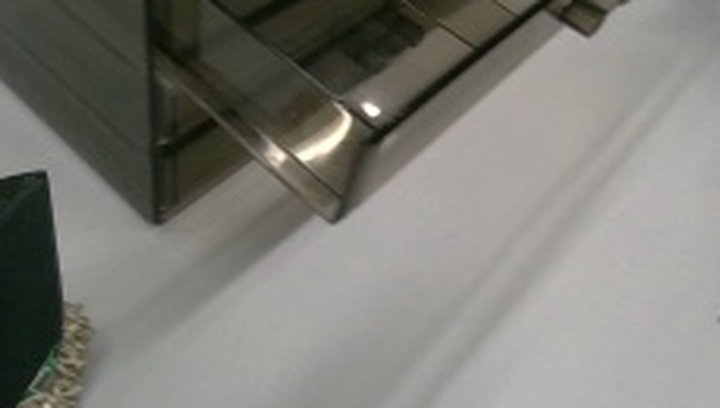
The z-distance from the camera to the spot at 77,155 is 9.4 inches.
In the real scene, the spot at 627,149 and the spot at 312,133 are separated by 7.9 inches, point to point.
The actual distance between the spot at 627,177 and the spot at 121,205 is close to 8.0 inches.
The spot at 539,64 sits 12.8 inches from the camera.
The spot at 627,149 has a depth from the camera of 11.9 inches.
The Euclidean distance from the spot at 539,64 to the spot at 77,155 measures 8.3 inches.
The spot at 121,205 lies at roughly 9.1 inches from the camera.
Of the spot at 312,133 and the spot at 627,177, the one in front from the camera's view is the spot at 312,133.
